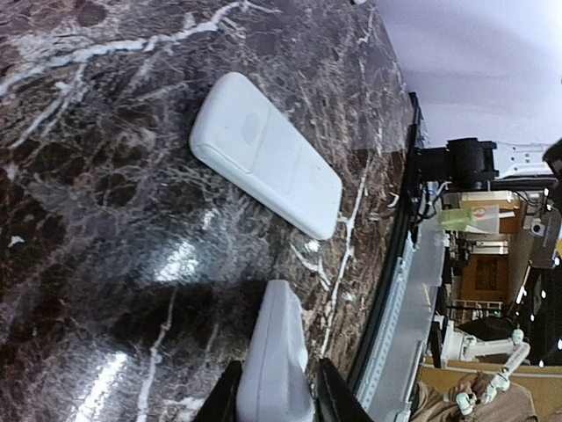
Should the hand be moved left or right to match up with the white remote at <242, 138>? left
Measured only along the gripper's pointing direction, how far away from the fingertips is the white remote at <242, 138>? ~0.092 m
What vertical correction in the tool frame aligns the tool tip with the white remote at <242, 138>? up: 0.060 m
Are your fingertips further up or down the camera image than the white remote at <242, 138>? down
